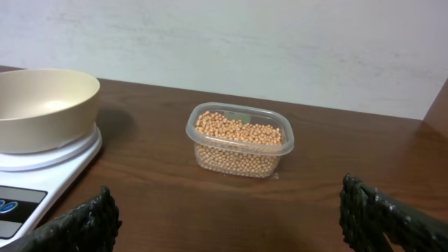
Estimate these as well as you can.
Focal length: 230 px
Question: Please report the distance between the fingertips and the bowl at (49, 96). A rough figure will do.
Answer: around 40 centimetres

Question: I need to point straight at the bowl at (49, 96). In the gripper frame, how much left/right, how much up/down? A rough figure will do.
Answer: left by 29 centimetres and down by 4 centimetres

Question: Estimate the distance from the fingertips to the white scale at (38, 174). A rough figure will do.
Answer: around 30 centimetres

